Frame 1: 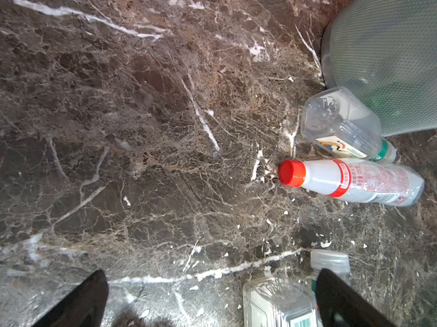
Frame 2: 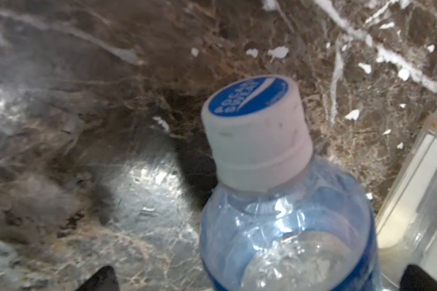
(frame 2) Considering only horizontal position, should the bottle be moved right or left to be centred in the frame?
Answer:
left
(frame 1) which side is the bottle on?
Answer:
right
